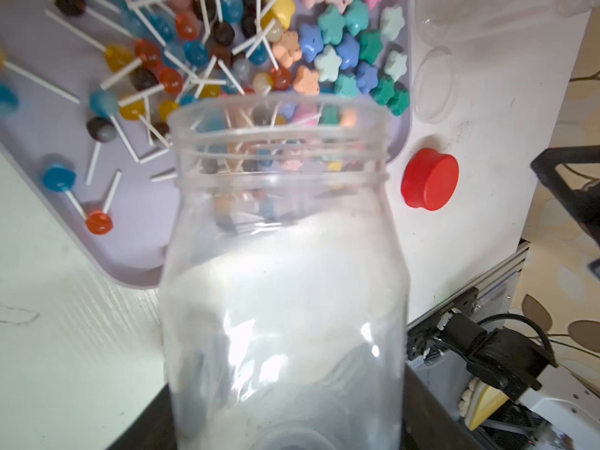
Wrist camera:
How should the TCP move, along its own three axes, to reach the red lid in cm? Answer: right by 15.4; up by 0.4; forward by 21.9
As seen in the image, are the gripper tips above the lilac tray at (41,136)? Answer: No.
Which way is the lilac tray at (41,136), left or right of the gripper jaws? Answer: left
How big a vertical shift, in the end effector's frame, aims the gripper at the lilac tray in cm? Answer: up by 6.4
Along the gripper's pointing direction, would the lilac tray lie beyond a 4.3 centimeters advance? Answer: Yes.
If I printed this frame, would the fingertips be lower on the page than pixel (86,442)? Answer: No.
